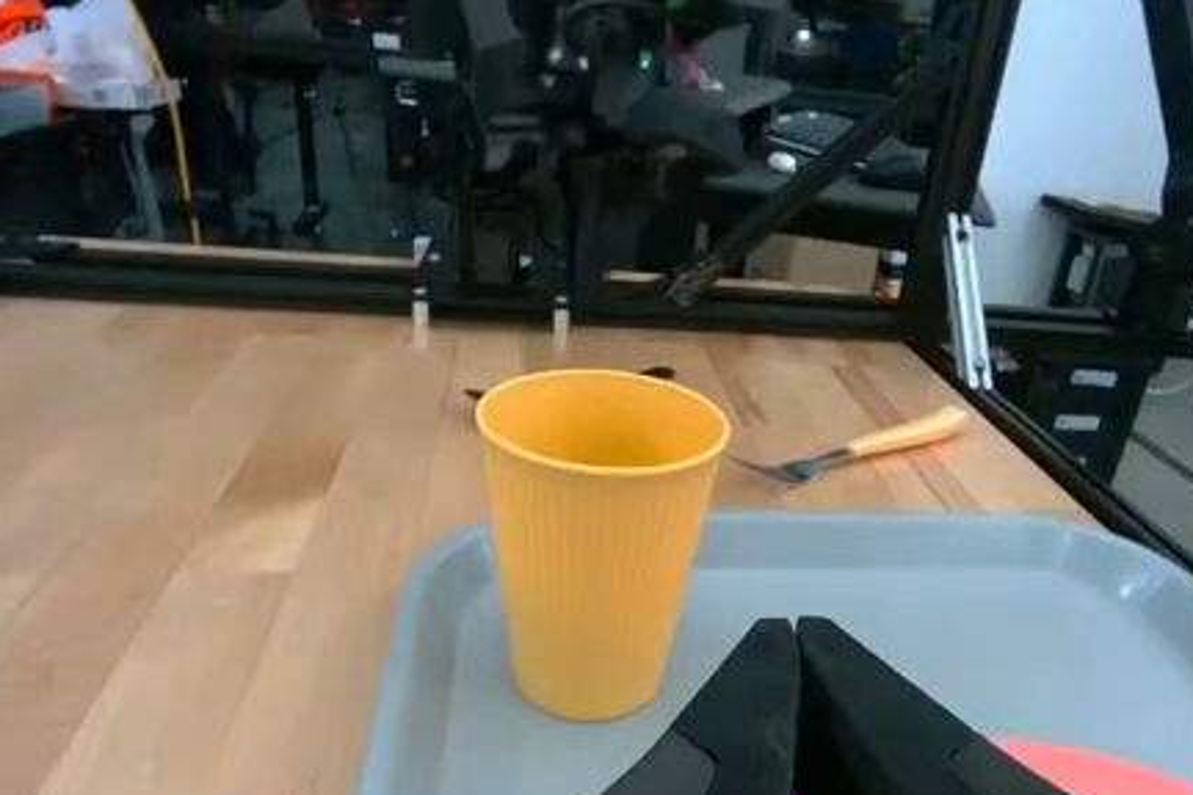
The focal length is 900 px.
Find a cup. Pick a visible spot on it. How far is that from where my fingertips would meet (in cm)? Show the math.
Where the fingertips would meet: at (790, 656), depth ~ 11.0 cm
Cup: at (603, 534), depth ~ 27.4 cm
Ahead = object depth - fingertip depth = 27.4 - 11.0 = 16.4 cm
Right of the fingertips ~ -4.2 cm
Down from the fingertips ~ -0.9 cm
Distance = sqrt(ahead**2 + right**2 + down**2) = sqrt(16.4**2 + (-4.2)**2 + (-0.9)**2) = 17.0 cm
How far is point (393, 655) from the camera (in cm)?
30.1
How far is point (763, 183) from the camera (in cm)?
106.0
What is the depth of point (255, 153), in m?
3.038
